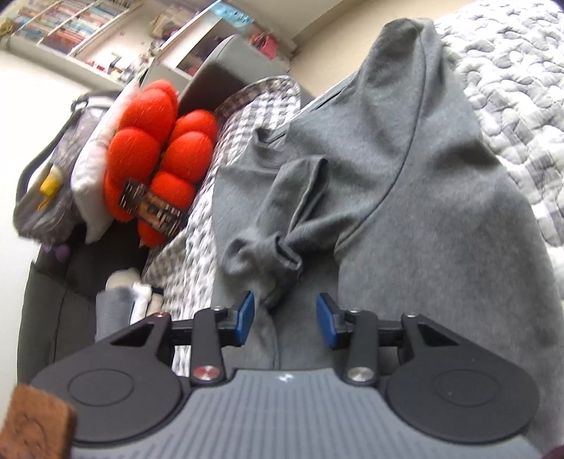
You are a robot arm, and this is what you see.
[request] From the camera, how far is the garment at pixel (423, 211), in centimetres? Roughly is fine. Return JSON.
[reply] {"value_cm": 13}
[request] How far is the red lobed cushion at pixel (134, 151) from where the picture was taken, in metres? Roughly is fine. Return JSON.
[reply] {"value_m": 0.45}
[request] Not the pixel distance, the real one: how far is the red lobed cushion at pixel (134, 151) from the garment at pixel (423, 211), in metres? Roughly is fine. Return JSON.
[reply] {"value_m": 0.52}
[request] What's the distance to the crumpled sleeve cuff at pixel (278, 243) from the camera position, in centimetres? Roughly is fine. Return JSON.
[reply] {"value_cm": 18}
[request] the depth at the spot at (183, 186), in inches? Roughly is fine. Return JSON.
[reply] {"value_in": 20}
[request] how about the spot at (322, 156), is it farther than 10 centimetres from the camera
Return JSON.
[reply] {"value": true}
